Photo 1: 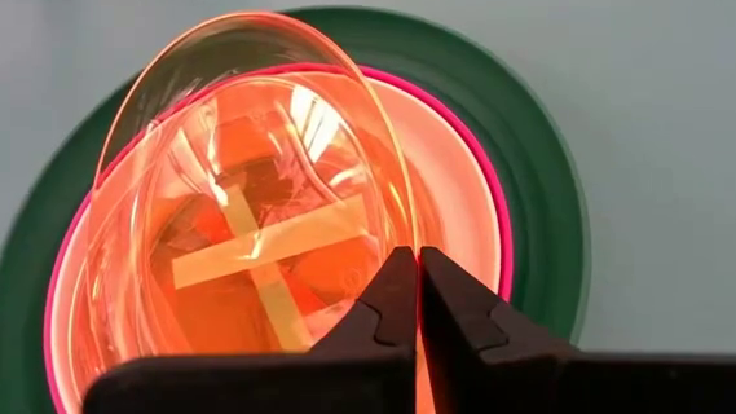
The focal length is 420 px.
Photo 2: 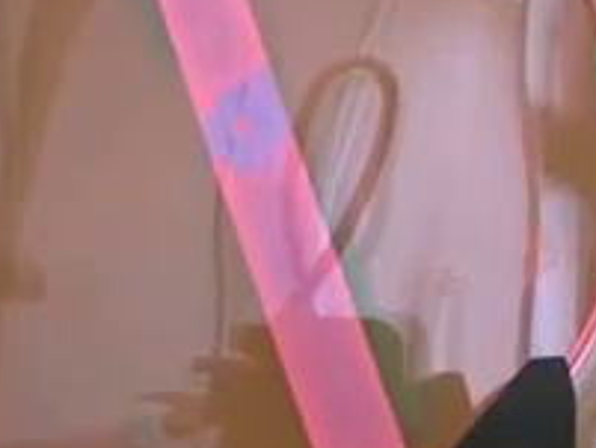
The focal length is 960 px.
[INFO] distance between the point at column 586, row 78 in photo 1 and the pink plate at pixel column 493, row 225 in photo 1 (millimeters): 127
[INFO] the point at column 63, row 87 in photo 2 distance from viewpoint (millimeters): 153
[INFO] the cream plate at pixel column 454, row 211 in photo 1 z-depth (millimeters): 182
